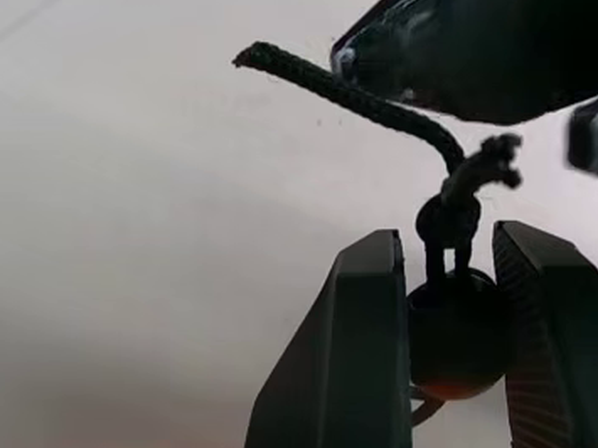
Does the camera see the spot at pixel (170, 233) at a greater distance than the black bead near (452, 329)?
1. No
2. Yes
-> 2
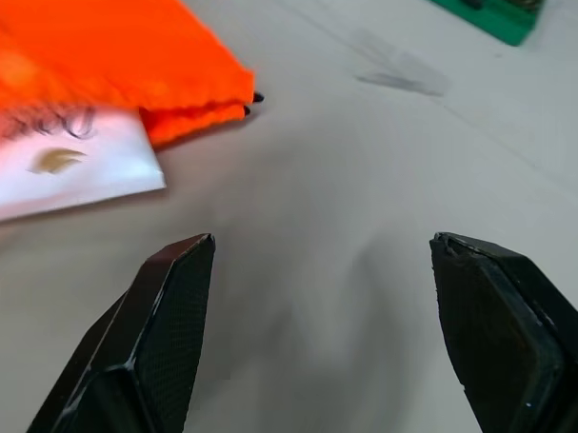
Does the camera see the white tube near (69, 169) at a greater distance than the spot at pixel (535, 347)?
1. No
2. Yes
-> 2
